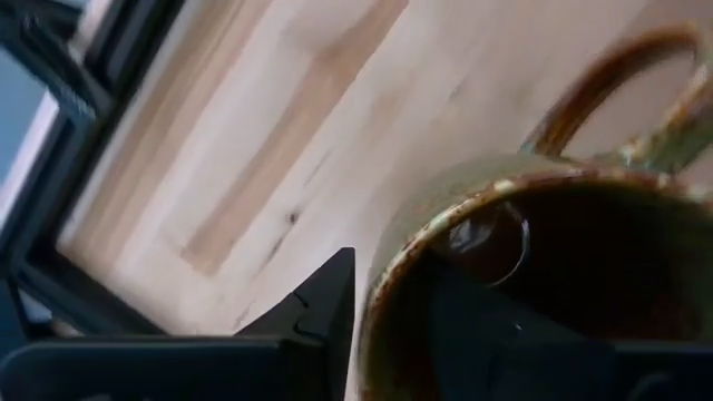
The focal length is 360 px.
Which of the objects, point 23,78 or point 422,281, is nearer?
point 422,281

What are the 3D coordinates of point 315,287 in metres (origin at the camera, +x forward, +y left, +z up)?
(0.077, 0.009, -0.018)

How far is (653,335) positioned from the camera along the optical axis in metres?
0.111

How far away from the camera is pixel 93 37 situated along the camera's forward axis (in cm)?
17.6

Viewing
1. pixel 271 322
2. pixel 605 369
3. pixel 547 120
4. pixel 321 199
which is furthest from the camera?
pixel 321 199

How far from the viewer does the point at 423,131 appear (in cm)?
18.3

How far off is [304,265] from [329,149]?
0.223ft

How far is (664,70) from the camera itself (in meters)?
0.164

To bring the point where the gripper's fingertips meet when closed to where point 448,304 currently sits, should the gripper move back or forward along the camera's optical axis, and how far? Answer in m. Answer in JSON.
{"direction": "back", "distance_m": 0.032}

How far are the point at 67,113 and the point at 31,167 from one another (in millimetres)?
45

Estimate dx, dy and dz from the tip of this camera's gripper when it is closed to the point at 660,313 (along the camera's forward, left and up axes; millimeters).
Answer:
(3, -85, -16)

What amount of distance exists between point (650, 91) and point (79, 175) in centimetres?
30.0

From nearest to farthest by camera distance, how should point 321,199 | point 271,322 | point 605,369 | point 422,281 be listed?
point 605,369 → point 271,322 → point 422,281 → point 321,199

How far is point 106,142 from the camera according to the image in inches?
8.03

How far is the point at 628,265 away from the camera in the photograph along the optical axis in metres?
0.126

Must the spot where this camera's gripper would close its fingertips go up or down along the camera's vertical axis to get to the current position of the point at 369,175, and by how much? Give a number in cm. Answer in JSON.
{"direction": "up", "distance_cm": 3.4}

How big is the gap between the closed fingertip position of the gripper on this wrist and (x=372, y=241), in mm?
90

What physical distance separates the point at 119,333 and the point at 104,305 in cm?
2.1

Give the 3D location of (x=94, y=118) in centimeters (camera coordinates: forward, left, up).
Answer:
(17.7, 13.1, 4.2)

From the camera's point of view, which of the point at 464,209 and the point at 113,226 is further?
the point at 113,226

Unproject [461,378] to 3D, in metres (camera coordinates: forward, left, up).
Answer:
(0.073, -0.021, -0.036)

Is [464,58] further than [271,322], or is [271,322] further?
[464,58]

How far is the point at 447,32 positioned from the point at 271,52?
0.088 m

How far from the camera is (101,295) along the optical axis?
222 mm

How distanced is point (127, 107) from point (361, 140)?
0.433 feet

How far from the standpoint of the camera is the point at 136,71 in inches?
7.46

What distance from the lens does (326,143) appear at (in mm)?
191
